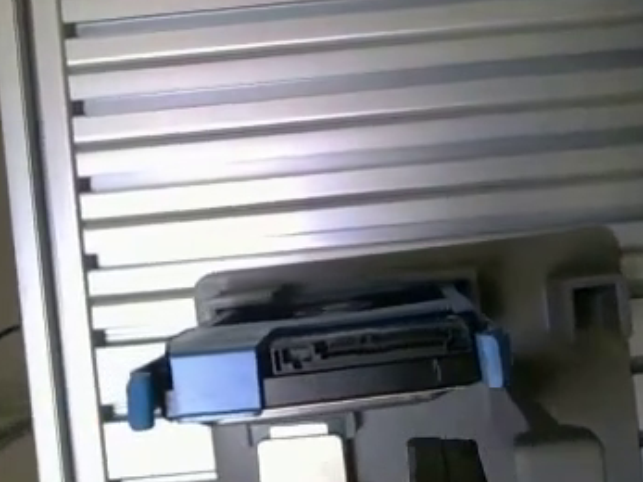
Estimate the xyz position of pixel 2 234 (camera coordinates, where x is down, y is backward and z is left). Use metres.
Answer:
(-0.010, -1.232, 0.513)

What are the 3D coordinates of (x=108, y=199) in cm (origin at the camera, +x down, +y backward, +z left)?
(-2.1, -38.9, 10.9)

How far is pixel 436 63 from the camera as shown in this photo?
37.0 centimetres

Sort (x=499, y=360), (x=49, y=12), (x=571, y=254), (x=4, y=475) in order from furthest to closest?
(x=4, y=475), (x=49, y=12), (x=571, y=254), (x=499, y=360)

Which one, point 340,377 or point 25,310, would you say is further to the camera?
point 25,310

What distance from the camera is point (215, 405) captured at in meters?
0.23

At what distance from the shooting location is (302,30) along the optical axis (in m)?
0.38

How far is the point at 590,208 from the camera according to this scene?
0.36 metres

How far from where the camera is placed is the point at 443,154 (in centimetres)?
37.1

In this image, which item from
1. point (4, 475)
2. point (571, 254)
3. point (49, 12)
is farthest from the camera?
point (4, 475)

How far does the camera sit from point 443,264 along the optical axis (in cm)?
36.8

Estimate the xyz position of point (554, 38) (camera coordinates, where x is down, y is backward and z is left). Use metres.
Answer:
(-0.103, -0.364, -0.119)

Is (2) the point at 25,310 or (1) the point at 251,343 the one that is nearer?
(1) the point at 251,343

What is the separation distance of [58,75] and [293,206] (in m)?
0.14

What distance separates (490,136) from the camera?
36.8cm

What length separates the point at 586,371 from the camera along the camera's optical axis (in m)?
0.36

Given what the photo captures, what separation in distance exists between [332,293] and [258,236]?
0.05 m

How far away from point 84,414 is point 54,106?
0.525ft

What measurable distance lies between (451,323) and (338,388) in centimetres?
4.0

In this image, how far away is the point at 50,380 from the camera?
0.39 m

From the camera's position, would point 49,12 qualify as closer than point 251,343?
No

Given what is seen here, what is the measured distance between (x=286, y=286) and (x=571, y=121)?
16.8cm

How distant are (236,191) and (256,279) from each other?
0.05 m
